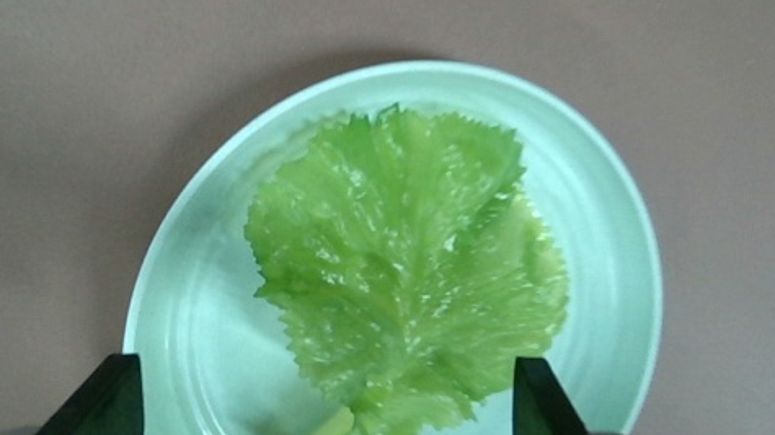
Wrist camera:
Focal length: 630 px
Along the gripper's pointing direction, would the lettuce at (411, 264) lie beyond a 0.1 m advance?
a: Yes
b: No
b
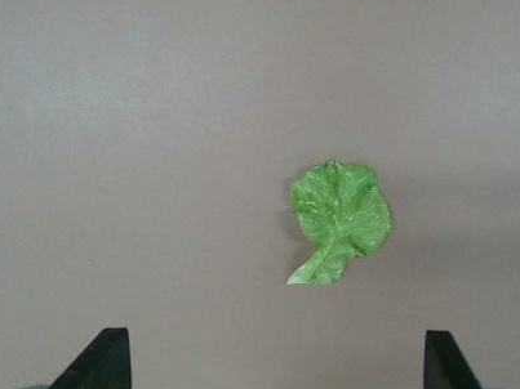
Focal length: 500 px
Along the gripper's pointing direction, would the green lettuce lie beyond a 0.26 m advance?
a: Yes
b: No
a
